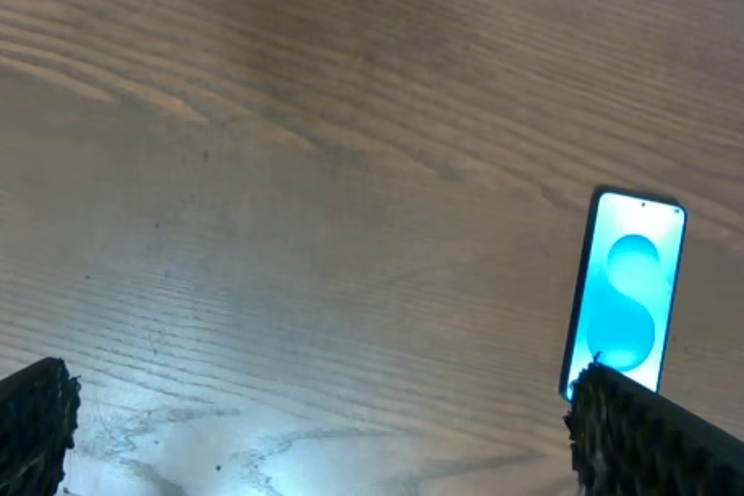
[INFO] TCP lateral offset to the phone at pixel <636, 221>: right 9 inches
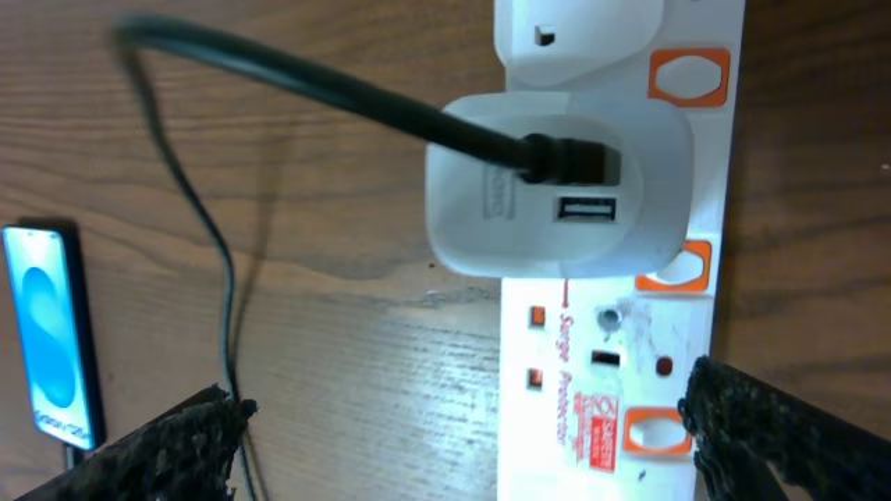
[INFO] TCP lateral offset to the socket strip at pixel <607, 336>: right 2 inches
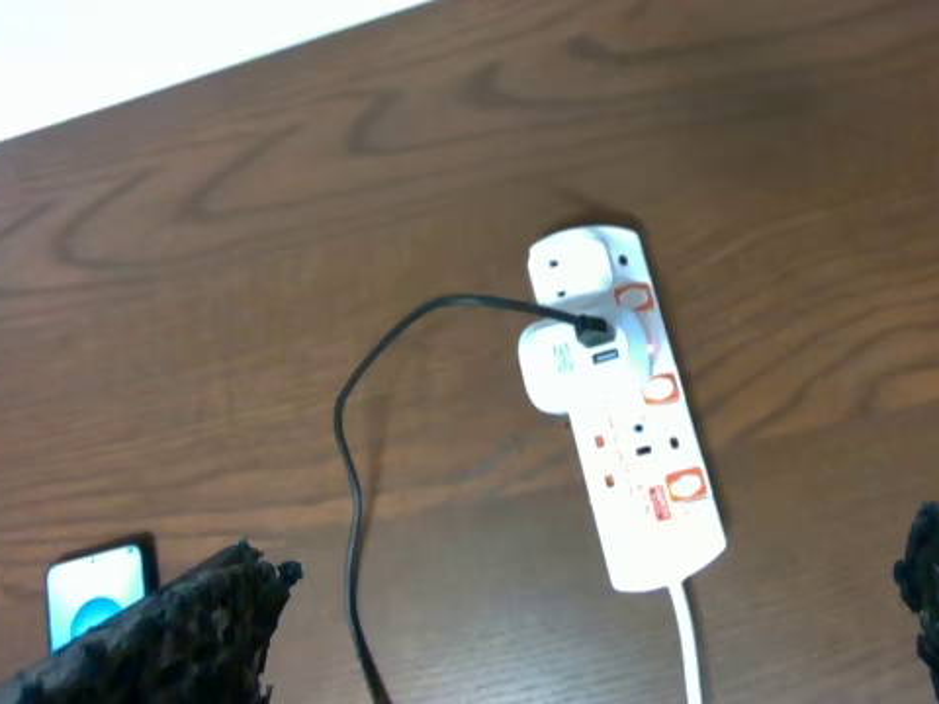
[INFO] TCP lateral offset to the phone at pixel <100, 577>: left 12 inches
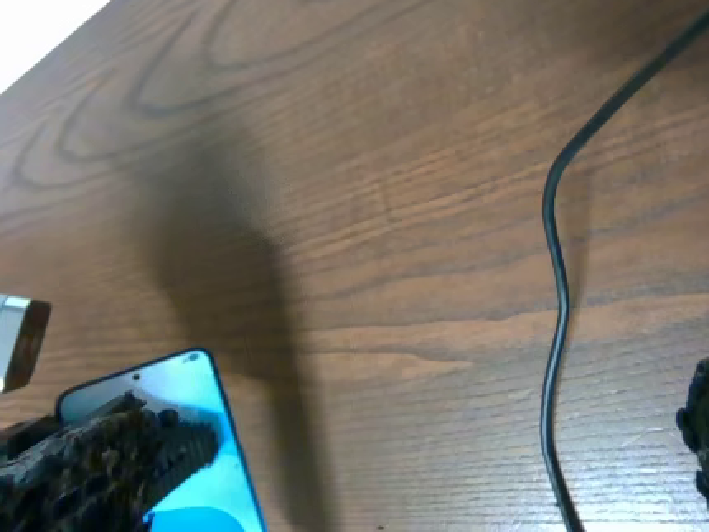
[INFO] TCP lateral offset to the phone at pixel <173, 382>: left 5 inches
